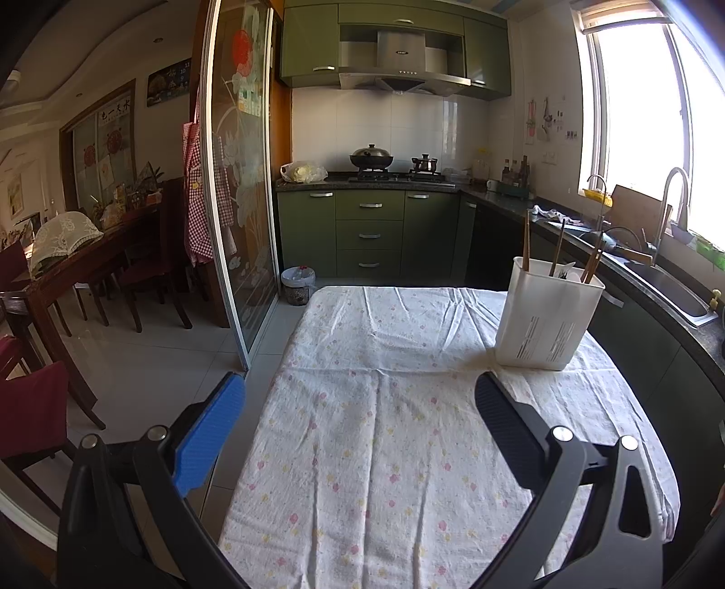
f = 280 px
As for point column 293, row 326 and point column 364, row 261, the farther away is point column 364, row 261.
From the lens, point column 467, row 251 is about 1.7 m away.
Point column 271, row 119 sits 1.6 m from the camera.
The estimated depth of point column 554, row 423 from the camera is 0.3 m.
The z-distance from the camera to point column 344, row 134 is 2.0 m.
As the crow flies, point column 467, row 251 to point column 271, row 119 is 1.7 m.
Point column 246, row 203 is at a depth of 1.3 m.
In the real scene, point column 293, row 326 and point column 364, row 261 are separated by 0.7 m, point to point.
